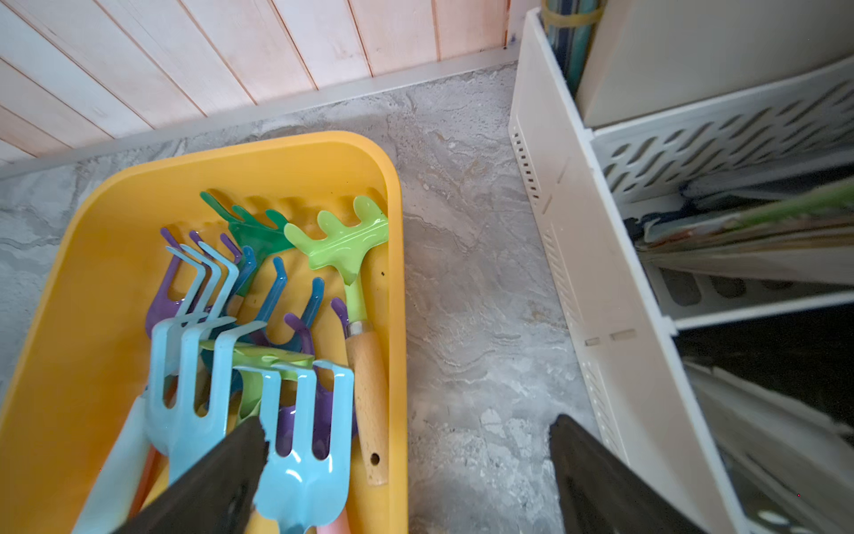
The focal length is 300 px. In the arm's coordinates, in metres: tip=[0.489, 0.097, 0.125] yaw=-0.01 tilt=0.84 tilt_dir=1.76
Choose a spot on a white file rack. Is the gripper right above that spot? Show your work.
White file rack: at (578, 277)
Spot straight below the gripper: (448, 408)
Error right in the picture ~ 0.078 m
Error up in the picture ~ 0.066 m
Picture right, in the arm's axes = (cos(yaw), sin(yaw)) = (cos(-0.01), sin(-0.01)) = (1.000, -0.010)
Picture up, in the arm's axes = (-sin(yaw), cos(yaw)) = (0.010, 1.000)
Move = error right * picture right + error up * picture up = 0.078 * (1.000, -0.010) + 0.066 * (0.010, 1.000) = (0.079, 0.065) m
Goal = tip + move = (0.489, 0.097) + (0.079, 0.065) = (0.568, 0.162) m
Distance to move = sqrt(0.079**2 + 0.065**2) = 0.102 m
Lined up (within 0.02 m)? 0.102 >= 0.02, so no
